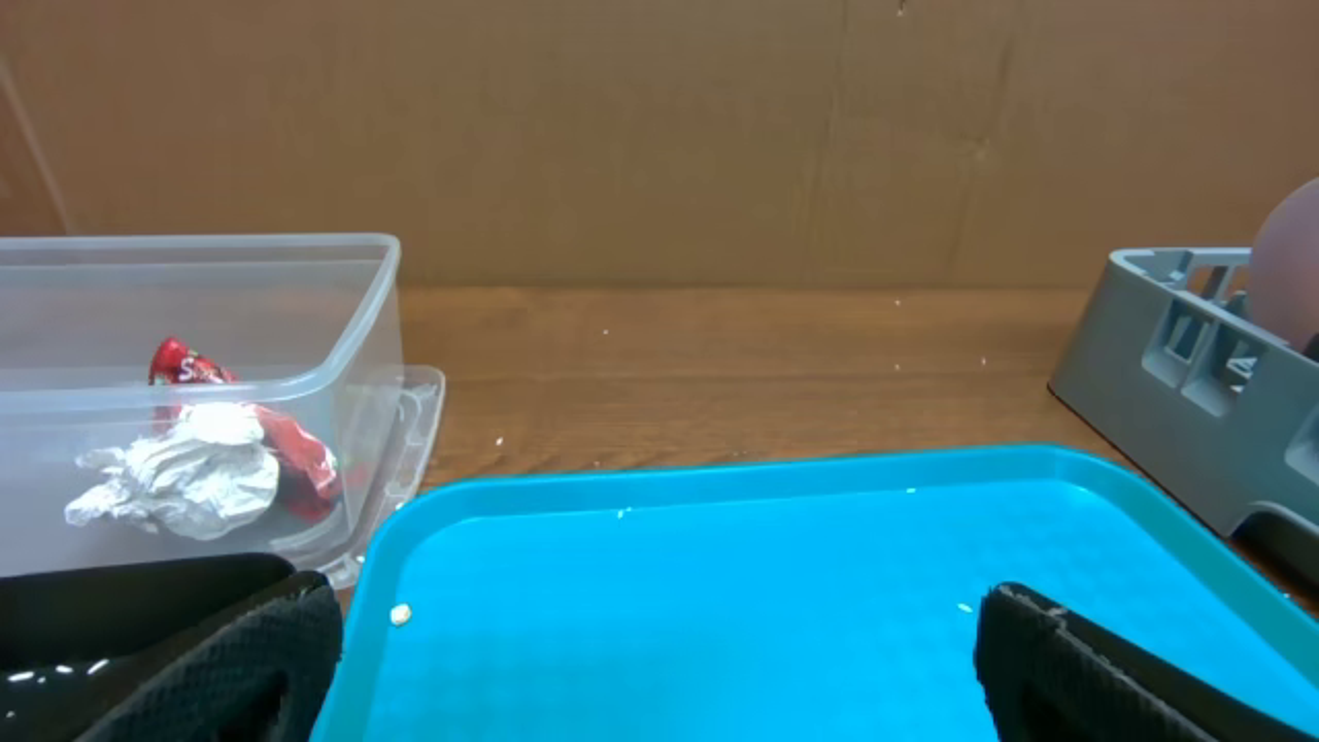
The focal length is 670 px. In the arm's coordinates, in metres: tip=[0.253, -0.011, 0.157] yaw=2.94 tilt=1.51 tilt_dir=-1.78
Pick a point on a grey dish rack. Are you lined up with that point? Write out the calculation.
Grey dish rack: pixel (1192, 388)
Spot straight below the gripper: below the picture
Offset right in the picture ≈ 0.311 m
Offset up in the picture ≈ 0.258 m
Picture right, in the arm's axes = (cos(yaw), sin(yaw)) = (cos(2.94), sin(2.94)) = (-0.980, 0.200)
Picture up, in the arm's axes = (-sin(yaw), cos(yaw)) = (-0.200, -0.980)
Move = offset right · picture right + offset up · picture up = 0.311 · (-0.980, 0.200) + 0.258 · (-0.200, -0.980) = (-0.356, -0.191) m
Target = tip + move = (0.253, -0.011) + (-0.356, -0.191) = (-0.103, -0.202) m
Distance to move = √((-0.356)² + (-0.191)²) = 0.404 m
Lined up (within 0.02 m)? 0.404 ≥ 0.02, so no
